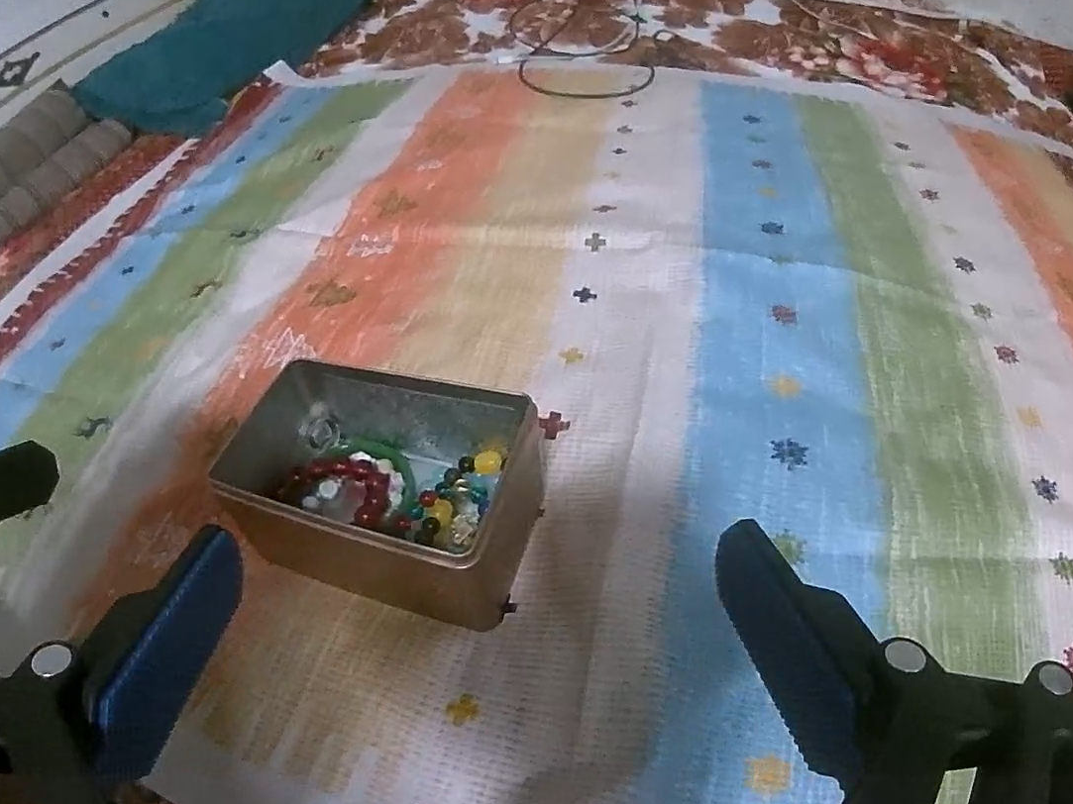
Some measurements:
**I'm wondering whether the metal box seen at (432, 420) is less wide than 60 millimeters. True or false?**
false

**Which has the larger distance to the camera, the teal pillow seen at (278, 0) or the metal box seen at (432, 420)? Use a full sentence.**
As for the teal pillow seen at (278, 0) and the metal box seen at (432, 420), the farther away is the teal pillow.

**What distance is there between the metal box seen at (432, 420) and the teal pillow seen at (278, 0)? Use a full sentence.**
The straight-line distance between the metal box seen at (432, 420) and the teal pillow seen at (278, 0) is 37.2 inches.

